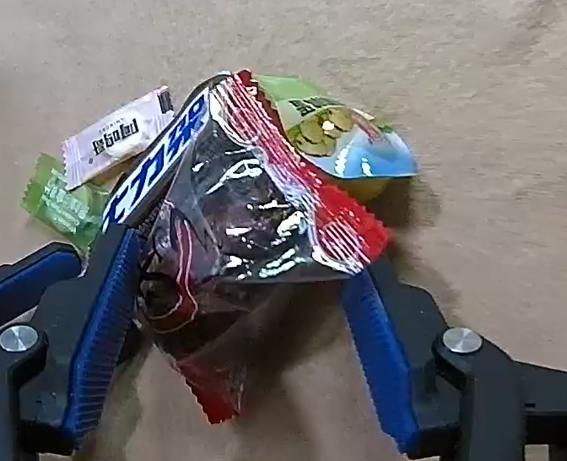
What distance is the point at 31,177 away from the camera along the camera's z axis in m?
0.19

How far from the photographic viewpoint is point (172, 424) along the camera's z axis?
0.486 ft

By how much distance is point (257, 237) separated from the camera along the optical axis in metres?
0.10

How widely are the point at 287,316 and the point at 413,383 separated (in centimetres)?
6.3

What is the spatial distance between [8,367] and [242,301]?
0.05m

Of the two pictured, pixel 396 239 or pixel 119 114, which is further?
pixel 119 114

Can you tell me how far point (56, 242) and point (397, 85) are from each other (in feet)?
0.41

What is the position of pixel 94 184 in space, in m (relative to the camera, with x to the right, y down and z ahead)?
(-0.067, -0.015, 0.178)

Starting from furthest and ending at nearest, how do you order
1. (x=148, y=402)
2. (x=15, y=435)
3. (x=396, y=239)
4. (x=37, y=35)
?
(x=37, y=35)
(x=148, y=402)
(x=396, y=239)
(x=15, y=435)

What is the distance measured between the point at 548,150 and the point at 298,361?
83 millimetres

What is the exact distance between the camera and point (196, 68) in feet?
0.57

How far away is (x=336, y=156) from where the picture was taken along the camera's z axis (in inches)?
4.42

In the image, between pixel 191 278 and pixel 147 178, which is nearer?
pixel 191 278

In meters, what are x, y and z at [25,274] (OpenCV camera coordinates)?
(-0.086, 0.019, 0.161)

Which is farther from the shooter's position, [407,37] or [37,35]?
[37,35]

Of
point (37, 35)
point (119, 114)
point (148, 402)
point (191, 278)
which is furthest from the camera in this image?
point (37, 35)

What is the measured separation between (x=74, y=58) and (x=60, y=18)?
34 millimetres

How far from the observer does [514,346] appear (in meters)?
0.11

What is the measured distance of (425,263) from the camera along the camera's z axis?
0.417ft

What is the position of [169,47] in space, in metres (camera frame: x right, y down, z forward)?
(-0.042, -0.067, 0.181)

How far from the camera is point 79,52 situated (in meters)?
0.20

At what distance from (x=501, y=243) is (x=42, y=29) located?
0.23 metres

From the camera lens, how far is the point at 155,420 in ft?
0.49
